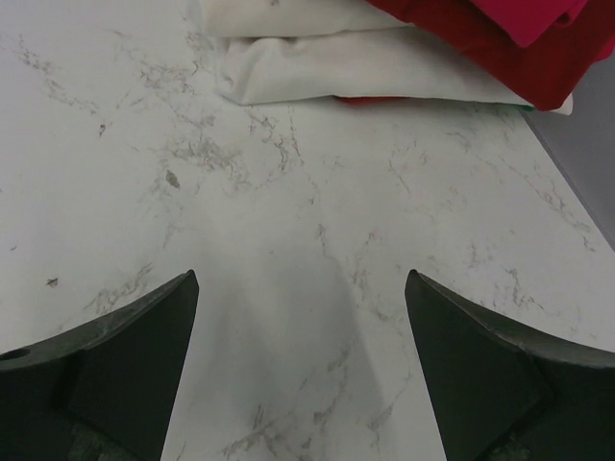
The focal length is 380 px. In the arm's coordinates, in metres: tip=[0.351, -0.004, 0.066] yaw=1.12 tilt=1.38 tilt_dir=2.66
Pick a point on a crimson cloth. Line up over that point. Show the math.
Crimson cloth: pixel (543, 72)
Going straight down, the gripper lands at: (283, 321)
Error right in the picture ≈ 0.133 m
Error up in the picture ≈ 0.123 m
Picture right, in the arm's axes = (cos(yaw), sin(yaw)) = (cos(1.12), sin(1.12)) = (0.436, 0.900)
Picture up, in the arm's axes = (-sin(yaw), cos(yaw)) = (-0.900, 0.436)
Move = error right * picture right + error up * picture up = 0.133 * (0.436, 0.900) + 0.123 * (-0.900, 0.436) = (-0.053, 0.173) m
New position = tip + move = (0.351, -0.004) + (-0.053, 0.173) = (0.298, 0.169) m
Distance to move = sqrt((-0.053)^2 + 0.173^2) = 0.181 m
Lined up already (within 0.02 m)? 0.181 >= 0.02, so no
